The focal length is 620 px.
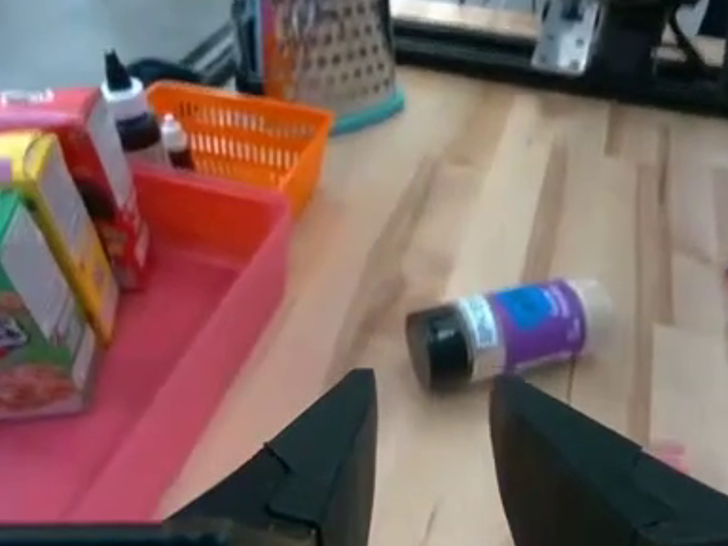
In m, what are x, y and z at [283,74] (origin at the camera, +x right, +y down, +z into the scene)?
(-0.065, -0.160, 0.504)

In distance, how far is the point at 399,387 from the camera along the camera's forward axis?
351mm

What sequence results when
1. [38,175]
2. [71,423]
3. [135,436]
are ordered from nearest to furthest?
[135,436]
[38,175]
[71,423]

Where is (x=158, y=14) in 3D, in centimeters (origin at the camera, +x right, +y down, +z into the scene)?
(-91.4, -114.9, 277.3)

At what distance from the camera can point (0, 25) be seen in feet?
8.828

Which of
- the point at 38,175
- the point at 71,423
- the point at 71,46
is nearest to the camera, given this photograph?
the point at 38,175

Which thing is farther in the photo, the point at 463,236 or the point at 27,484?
the point at 463,236

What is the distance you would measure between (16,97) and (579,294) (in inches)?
12.79

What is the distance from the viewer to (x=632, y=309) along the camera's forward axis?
39.2 cm

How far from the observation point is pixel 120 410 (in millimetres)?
342

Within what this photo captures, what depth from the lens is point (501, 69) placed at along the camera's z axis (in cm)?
59.6

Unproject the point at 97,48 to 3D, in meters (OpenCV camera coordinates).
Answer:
(-1.082, -0.912, 2.534)

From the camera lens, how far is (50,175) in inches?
12.15

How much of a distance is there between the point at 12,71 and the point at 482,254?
8.401 feet

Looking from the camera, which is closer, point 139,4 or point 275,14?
point 275,14

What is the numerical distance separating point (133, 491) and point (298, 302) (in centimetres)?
16.2

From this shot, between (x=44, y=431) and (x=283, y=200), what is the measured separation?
18.4 centimetres

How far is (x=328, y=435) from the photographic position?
0.079 meters

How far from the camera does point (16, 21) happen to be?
2.722m

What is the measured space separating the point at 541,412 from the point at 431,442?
0.250m

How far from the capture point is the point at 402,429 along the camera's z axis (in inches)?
13.05

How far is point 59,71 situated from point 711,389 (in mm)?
2616

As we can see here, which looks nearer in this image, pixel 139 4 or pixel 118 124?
pixel 118 124
